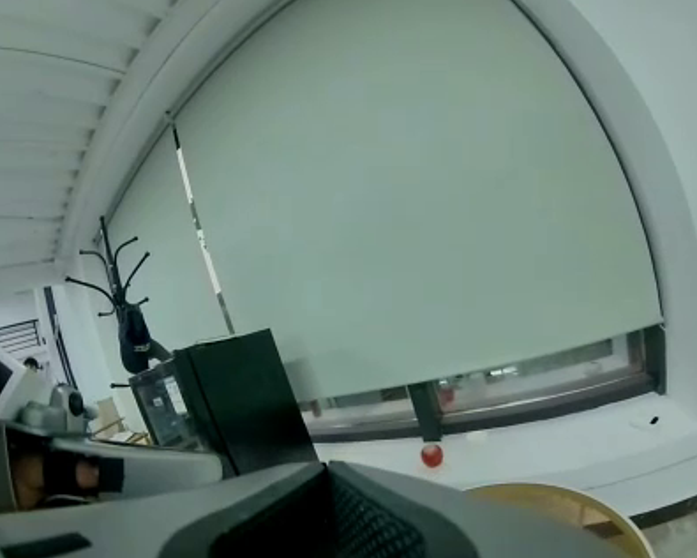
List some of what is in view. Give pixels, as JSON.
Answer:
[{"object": "table", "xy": [576, 516]}]

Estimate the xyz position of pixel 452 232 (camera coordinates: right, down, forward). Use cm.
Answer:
(33.1, -15.6, 84.1)

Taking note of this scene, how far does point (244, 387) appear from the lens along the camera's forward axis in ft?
2.36

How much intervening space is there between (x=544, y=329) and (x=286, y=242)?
100.3cm

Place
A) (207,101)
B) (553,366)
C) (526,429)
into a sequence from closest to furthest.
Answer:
(526,429) → (553,366) → (207,101)

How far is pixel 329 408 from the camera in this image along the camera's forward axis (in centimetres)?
148.3

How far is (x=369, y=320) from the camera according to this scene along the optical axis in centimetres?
97.6

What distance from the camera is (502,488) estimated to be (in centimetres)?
50.3

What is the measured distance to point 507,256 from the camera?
30.30 inches

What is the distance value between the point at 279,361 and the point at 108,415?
2.78 metres

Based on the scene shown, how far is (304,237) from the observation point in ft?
3.56

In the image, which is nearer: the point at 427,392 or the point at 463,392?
the point at 427,392

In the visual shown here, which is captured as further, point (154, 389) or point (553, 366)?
point (553, 366)

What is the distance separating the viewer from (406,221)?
0.91 m

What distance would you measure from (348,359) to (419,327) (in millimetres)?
314

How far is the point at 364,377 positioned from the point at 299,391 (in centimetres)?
35.6

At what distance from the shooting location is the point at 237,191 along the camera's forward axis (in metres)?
1.24

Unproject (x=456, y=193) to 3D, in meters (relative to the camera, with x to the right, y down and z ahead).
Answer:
(0.341, -0.280, 0.832)
